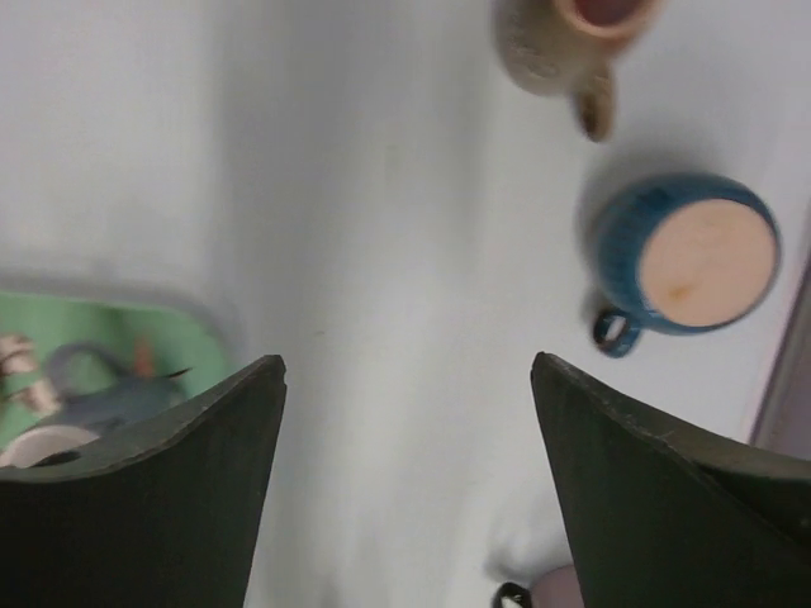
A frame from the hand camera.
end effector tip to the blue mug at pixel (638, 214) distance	16 cm
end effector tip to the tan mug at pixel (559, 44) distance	15 cm
